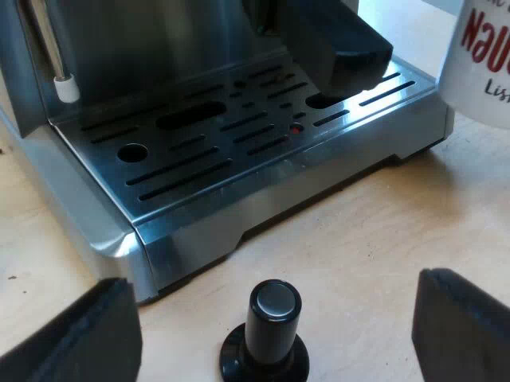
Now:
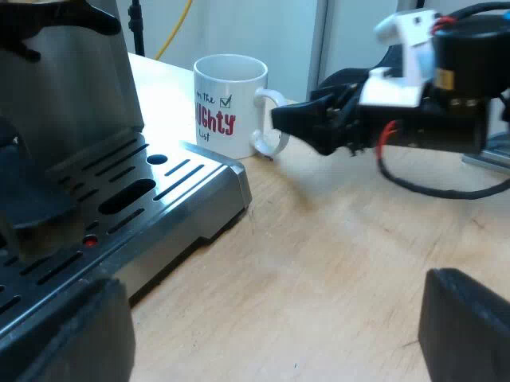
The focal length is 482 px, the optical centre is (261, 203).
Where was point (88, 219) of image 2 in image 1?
[296, 108]
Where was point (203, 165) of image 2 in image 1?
[413, 83]
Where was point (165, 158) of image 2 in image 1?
hidden
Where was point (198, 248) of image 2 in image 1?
[385, 167]
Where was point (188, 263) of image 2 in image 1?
[372, 179]
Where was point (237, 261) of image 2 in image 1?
[423, 190]
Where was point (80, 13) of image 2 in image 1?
out of view
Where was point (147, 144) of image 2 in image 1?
hidden
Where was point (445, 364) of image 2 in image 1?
on the gripper
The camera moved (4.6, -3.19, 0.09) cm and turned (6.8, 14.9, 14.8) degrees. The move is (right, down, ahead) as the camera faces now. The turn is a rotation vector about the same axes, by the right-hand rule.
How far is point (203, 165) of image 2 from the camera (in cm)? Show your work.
Same point in image 1: (413, 83)
Lens distortion: small
Corrected for the turn = (413, 83) rotated by (-6.8, -14.9, -14.8) degrees = (256, 128)
Shift in x = 256 - 203 = 53 px
Pixels from centre = 256 - 261 = -5 px
Depth = (focal length * move right - pixels from centre * move ahead) / shift = (482 * 4.6 - (-5) * 0.09) / 53 = (2217.2 - (-0.45)) / 53 = 2217.65 / 53 = 41.8 cm
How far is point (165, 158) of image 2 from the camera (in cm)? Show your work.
Same point in image 1: hidden, so can't triangulate
Depth: about 43.5 cm
